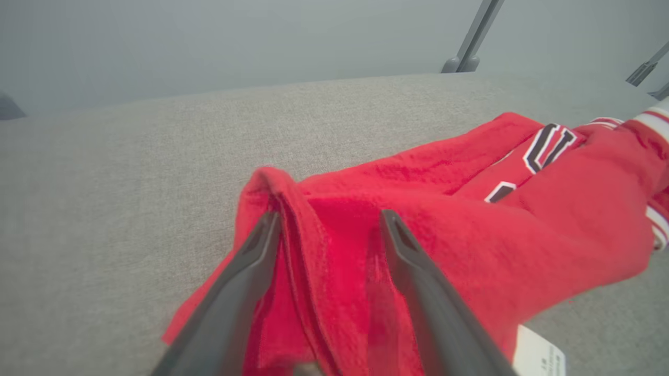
### Which is closer to the camera if you compare the spot at column 202, row 190 and the spot at column 365, row 33?
The spot at column 202, row 190.

### Give the depth of the spot at column 546, row 48 relative to the camera. Roughly is fine. Write numbers in words.
Seventy-two centimetres.

### Along the optical axis, what's the offset from the spot at column 102, row 157 to the spot at column 111, row 67? Roughly is fine. Write numbers in words.
Twenty-two centimetres.

### please estimate depth for the spot at column 68, row 69
Roughly is fine. Write numbers in words.
Thirty-eight centimetres.

